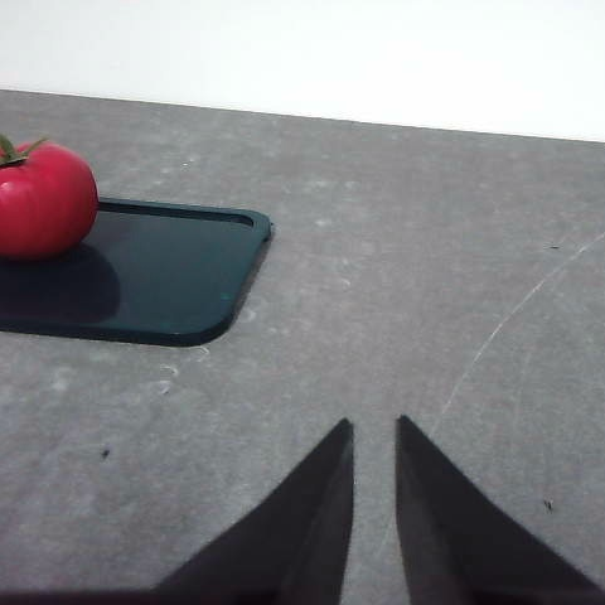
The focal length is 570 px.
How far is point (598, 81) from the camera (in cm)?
64.4
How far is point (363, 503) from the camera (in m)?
0.24
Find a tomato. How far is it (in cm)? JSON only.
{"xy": [25, 198], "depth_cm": 33.1}
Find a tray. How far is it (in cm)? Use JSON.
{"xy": [146, 276], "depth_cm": 36.6}
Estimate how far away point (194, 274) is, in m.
0.37
